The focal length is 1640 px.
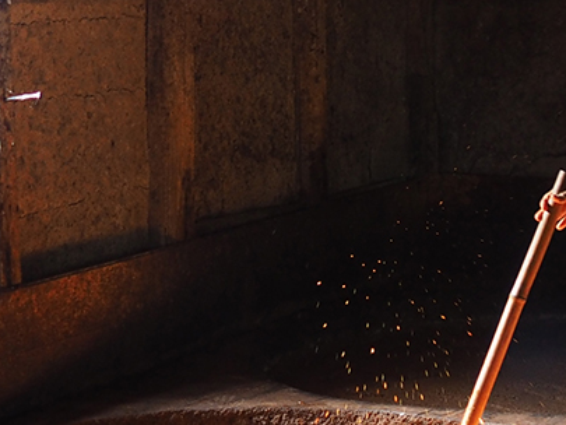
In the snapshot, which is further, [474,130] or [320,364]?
[474,130]

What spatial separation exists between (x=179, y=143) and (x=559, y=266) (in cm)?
266

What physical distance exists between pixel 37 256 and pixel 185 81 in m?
1.12

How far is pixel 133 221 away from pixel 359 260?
5.75 ft

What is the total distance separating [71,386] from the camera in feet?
21.0

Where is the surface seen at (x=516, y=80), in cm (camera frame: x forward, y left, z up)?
(903, -126, 72)

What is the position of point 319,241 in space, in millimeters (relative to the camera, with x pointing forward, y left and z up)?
(8025, -175, -140)

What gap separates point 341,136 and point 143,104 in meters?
1.74

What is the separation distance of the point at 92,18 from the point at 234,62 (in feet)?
3.46

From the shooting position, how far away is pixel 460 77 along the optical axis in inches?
361

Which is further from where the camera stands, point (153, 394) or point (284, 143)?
point (284, 143)

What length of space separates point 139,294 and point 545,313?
221cm

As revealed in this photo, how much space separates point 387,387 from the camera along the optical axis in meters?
6.55

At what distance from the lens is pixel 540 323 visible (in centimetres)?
779

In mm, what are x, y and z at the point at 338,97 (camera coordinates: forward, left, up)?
(8373, -281, 585)

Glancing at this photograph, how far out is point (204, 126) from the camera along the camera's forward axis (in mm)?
7315

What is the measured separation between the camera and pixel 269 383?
627 cm

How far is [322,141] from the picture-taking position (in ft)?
26.5

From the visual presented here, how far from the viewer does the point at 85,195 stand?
260 inches

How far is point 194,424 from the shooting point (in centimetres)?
595
